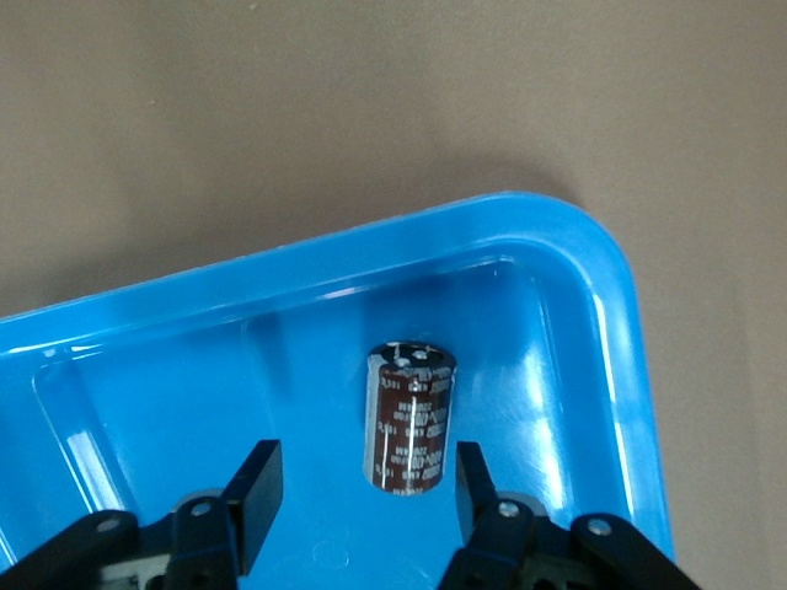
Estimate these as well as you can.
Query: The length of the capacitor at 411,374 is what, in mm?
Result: 52 mm
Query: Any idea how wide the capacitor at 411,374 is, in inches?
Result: 1 in
